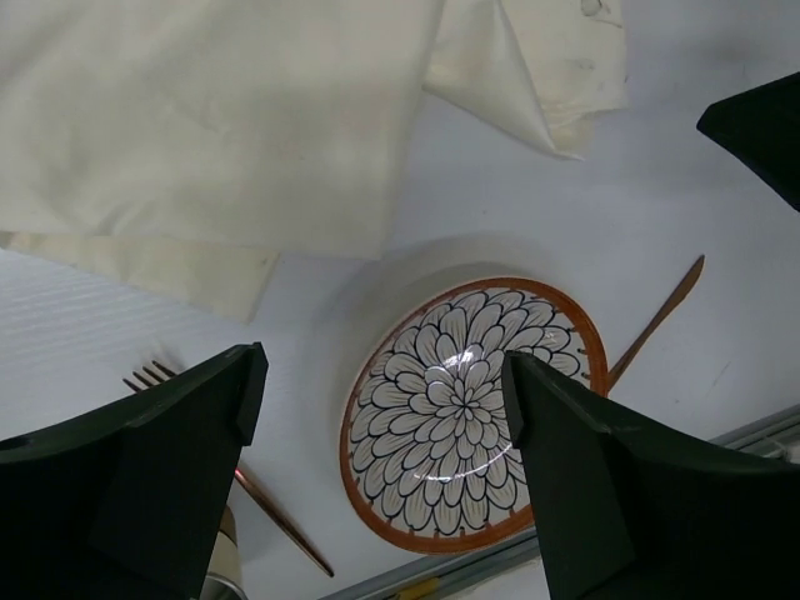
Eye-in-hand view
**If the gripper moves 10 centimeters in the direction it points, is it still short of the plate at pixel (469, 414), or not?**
no

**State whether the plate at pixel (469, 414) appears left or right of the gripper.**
The answer is right.

